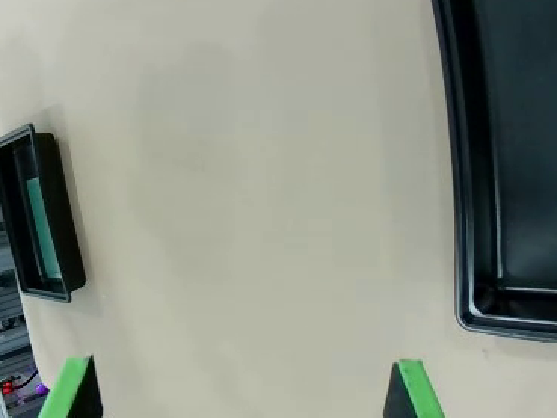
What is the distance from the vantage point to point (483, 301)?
0.820ft

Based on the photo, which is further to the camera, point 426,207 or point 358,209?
point 358,209

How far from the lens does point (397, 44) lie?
0.908ft

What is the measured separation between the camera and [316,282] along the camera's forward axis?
0.35 meters

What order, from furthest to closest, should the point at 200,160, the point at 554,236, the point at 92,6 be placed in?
the point at 92,6
the point at 200,160
the point at 554,236

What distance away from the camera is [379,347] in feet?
1.06

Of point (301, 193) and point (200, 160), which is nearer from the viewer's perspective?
point (301, 193)

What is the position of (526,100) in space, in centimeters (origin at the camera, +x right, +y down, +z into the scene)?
(11.9, -5.2, 23.7)

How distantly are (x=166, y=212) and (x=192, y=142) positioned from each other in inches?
2.67

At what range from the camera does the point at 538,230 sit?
0.802 ft

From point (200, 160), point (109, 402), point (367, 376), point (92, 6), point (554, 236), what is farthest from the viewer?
point (109, 402)

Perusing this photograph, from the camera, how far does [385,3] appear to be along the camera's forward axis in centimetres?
27.6

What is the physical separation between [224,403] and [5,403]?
57.74 inches

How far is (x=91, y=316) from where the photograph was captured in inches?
21.65

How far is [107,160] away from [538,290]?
372 mm

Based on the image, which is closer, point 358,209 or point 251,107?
point 358,209

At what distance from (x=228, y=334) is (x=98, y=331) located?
20.9cm

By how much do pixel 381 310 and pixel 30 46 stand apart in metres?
0.46

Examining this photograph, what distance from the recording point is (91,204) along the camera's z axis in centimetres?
50.3

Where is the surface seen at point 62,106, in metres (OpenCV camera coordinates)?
(-0.216, -0.105, 0.507)

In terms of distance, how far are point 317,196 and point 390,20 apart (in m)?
0.12

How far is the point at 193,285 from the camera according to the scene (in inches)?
16.71

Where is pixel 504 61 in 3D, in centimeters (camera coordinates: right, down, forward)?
(11.0, -7.1, 23.9)
